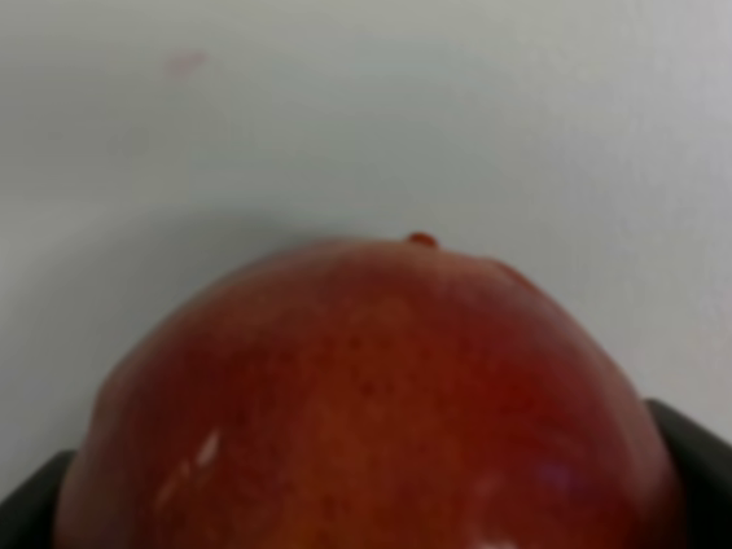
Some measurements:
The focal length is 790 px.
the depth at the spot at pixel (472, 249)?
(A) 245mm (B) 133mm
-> B
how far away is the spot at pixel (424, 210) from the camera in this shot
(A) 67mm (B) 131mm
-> B
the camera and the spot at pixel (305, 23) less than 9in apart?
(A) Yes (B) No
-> A
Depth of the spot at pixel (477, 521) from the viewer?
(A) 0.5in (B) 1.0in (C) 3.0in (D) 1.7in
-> C
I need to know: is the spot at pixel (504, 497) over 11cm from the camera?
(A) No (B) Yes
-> A
